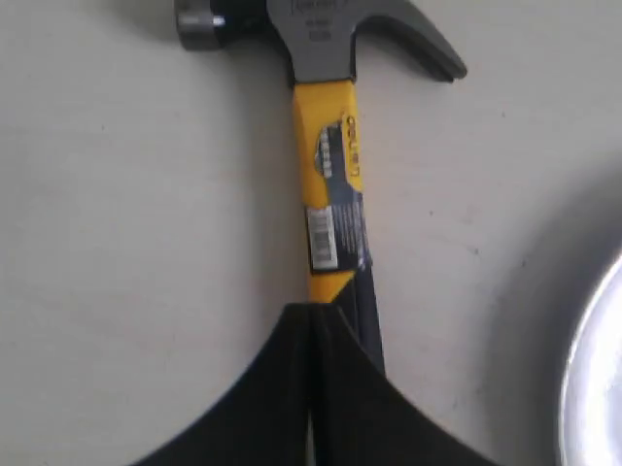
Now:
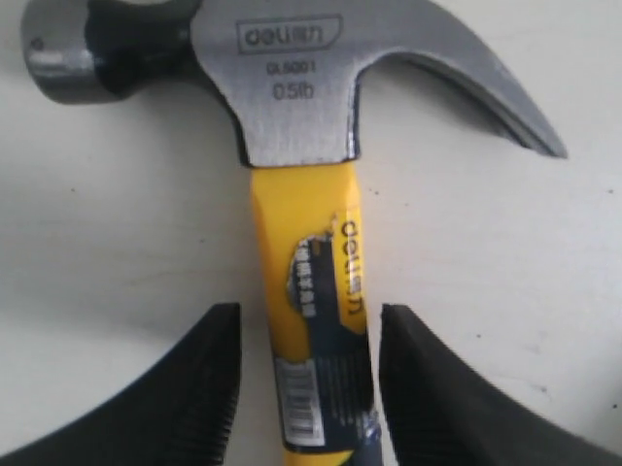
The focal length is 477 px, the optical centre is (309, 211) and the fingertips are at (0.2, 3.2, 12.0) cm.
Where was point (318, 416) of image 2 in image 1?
[333, 245]
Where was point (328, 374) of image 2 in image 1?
[340, 216]
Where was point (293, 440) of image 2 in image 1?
[318, 265]
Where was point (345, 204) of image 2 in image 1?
[348, 104]
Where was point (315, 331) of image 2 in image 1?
[331, 186]
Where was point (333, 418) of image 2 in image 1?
[343, 247]
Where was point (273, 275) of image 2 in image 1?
[306, 151]
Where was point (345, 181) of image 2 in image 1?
[348, 90]
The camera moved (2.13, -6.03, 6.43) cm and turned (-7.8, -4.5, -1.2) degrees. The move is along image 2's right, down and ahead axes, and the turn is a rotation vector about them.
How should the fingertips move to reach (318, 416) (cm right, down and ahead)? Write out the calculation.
Match in image 1: (333, 245)
Lens distortion: small
Without the rotation = (333, 245) rotated by (7.8, 4.5, 1.2) degrees = (371, 181)
Disparity in y = 181 - 416 = -235 px
Pixels from centre = 181 - 211 = -30 px
Depth = (focal length · move down - pixels from centre · move ahead) / disparity = (477 · (-6.03) - (-30) · 6.43) / (-235) = (-2876.31 - (-192.9)) / (-235) = -2683.41 / (-235) = 11.4 cm
Right of the camera = (x - centre x) · depth / focal length = (318 - 309) · 11.4 / 477 = 0.2 cm
Down from the camera = (y - centre y) · depth / focal length = (416 - 211) · 11.4 / 477 = 4.9 cm
Offset = (right, down, depth) - fingertips = (0.2, 4.9, 11.4) - (0.2, 3.2, 12.0) = (0.0, 1.7, -0.6) cm
Would closing now pinch that exact spot? maybe
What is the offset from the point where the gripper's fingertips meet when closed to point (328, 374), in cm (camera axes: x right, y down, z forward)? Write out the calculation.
Match in image 1: (340, 216)
Lens distortion: small
Without the rotation = (340, 216) rotated by (7.8, 4.5, 1.2) degrees = (379, 152)
Disparity in y = 152 - 374 = -222 px
Pixels from centre = 152 - 211 = -59 px
Depth = (focal length · move down - pixels from centre · move ahead) / disparity = (477 · (-6.03) - (-59) · 6.43) / (-222) = (-2876.31 - (-379.37)) / (-222) = -2496.94 / (-222) = 11.2 cm
Right of the camera = (x - centre x) · depth / focal length = (328 - 309) · 11.2 / 477 = 0.4 cm
Down from the camera = (y - centre y) · depth / focal length = (374 - 211) · 11.2 / 477 = 3.8 cm
Offset = (right, down, depth) - fingertips = (0.4, 3.8, 11.2) - (0.2, 3.2, 12.0) = (0.2, 0.6, -0.8) cm
Would closing now pinch that exact spot? yes
